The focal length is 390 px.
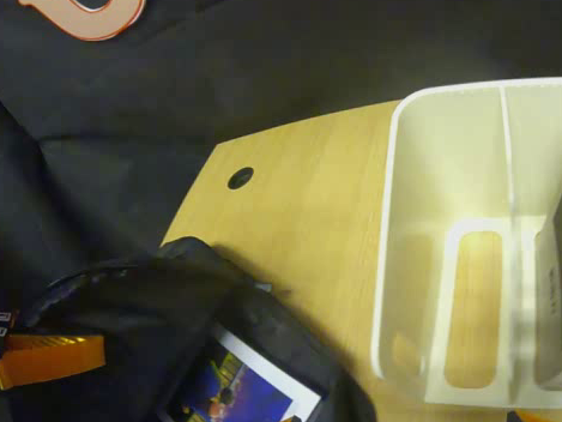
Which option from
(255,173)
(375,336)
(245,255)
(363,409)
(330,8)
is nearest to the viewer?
(375,336)

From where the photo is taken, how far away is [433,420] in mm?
257

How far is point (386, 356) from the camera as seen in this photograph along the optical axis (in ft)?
0.720

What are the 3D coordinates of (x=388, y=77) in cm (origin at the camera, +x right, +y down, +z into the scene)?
(14.7, -23.4, 53.5)

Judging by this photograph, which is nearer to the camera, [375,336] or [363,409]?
[375,336]

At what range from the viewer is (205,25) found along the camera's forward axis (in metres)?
0.522

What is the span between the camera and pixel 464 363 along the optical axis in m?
0.278

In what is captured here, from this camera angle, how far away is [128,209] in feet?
3.349

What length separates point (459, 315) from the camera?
0.310 m

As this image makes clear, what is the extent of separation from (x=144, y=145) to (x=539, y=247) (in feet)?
2.750

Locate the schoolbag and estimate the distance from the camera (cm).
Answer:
(124,321), 27.0 cm

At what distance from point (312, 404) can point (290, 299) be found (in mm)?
166

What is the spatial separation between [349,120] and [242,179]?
8.55 inches

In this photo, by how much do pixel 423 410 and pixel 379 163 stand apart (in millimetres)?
363

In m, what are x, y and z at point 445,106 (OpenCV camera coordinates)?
(0.121, -0.097, 0.271)

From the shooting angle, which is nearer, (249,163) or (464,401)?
(464,401)

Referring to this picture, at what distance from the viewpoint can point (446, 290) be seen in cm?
33.3

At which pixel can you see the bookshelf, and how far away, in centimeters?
(448, 237), 36.8 centimeters

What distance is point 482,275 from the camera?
1.064 feet
